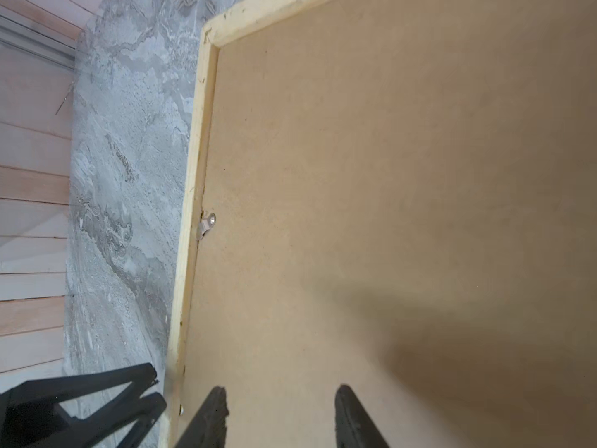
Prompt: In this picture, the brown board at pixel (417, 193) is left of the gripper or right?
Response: Right

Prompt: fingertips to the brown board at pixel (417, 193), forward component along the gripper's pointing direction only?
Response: Around 35 millimetres

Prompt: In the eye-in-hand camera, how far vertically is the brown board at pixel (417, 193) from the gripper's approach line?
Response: Up by 58 millimetres

